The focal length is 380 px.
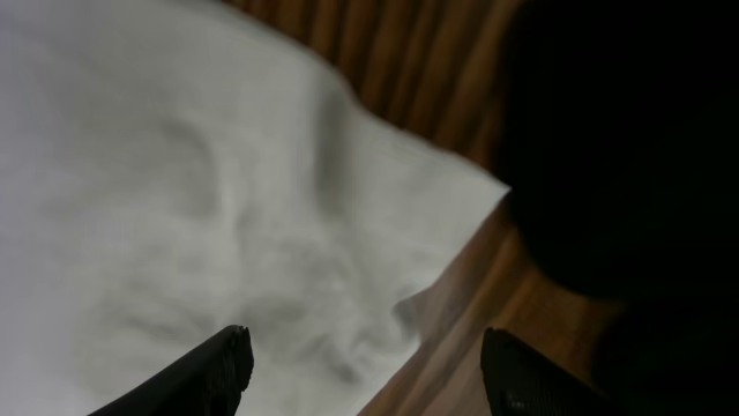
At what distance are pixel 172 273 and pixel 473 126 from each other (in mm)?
105

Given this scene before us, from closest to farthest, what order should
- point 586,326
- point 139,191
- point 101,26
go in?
point 101,26 < point 139,191 < point 586,326

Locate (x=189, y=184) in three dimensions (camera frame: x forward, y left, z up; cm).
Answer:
(10.7, 5.0, 0.6)

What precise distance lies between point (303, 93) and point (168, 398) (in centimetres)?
7.0

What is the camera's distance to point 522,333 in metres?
0.14

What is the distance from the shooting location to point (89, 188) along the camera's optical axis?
10.8cm

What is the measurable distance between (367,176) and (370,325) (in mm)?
60

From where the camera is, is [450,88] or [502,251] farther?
[502,251]

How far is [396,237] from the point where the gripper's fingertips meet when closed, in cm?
3.4

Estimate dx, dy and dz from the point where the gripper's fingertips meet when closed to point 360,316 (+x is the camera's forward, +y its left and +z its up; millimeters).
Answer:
(38, 2, -4)

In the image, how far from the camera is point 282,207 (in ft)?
0.36

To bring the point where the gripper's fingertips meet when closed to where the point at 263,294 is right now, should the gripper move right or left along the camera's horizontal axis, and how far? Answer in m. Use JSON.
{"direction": "left", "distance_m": 0.035}

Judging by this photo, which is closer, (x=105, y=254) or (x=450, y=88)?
(x=450, y=88)

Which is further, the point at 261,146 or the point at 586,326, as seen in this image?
the point at 586,326

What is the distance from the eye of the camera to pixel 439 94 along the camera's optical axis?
9.3 centimetres

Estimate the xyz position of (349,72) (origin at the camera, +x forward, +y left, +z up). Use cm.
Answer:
(9.1, 0.4, 3.3)

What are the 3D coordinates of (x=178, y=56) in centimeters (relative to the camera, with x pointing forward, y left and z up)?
(8.9, 4.5, 3.6)

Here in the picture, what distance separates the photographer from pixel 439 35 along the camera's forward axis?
87 millimetres

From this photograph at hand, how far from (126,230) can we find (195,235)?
0.070 feet

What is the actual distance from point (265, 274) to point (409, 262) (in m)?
0.05

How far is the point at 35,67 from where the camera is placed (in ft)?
0.30

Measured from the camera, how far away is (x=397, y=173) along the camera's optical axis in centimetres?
10.5

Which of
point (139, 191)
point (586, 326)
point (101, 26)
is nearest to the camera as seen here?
point (101, 26)

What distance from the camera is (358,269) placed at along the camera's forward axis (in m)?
0.12

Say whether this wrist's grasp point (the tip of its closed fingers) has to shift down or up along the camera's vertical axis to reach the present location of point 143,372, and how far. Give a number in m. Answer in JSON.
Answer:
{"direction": "down", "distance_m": 0.033}

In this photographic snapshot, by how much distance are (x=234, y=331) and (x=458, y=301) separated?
0.248 ft

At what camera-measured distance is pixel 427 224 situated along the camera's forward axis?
0.11m
